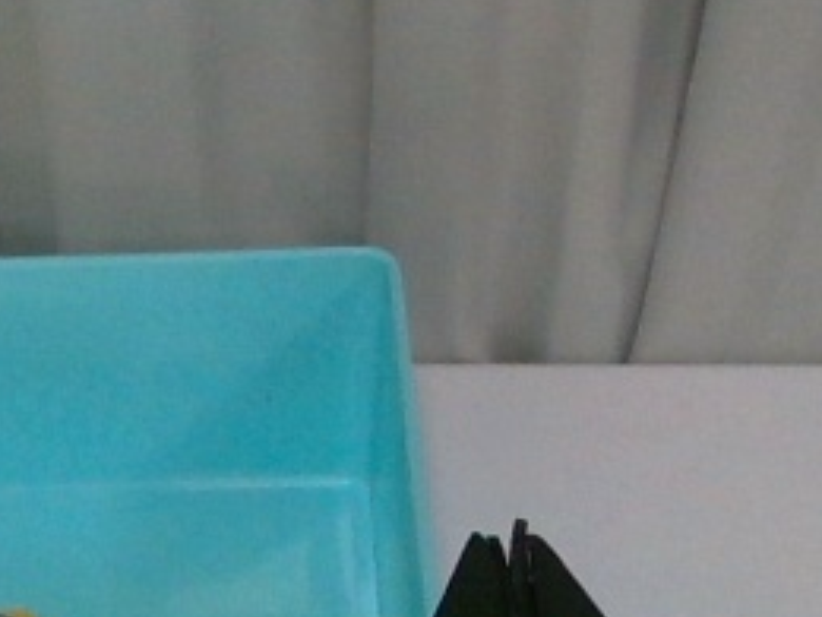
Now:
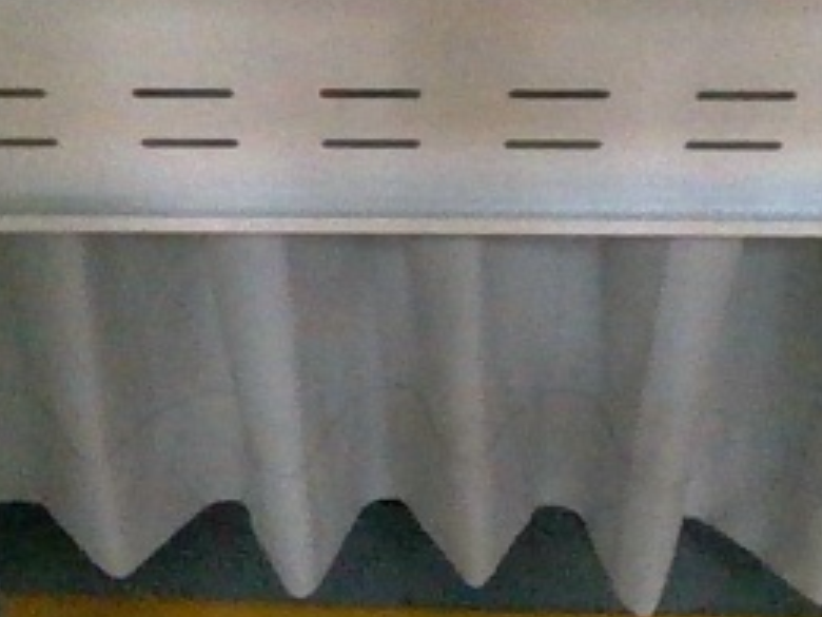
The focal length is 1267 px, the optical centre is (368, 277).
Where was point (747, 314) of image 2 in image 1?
hidden
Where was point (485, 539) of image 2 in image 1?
hidden
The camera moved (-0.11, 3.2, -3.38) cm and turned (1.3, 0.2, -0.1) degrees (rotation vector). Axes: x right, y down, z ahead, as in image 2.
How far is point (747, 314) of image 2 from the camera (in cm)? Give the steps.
Match in image 1: hidden, so can't triangulate
Depth by eye ≈ 73.0 cm
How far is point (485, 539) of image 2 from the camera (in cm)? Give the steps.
Match in image 1: hidden, so can't triangulate
Depth by eye ≈ 76.6 cm
